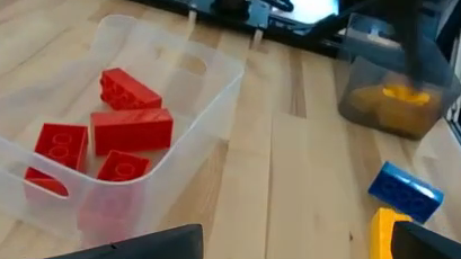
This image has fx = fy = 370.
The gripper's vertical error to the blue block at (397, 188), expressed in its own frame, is 80 mm down.
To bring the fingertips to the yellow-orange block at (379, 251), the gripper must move 84 mm to the right, 106 mm down and 164 mm forward.
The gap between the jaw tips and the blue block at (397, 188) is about 281 mm.
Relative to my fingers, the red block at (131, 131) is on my left.
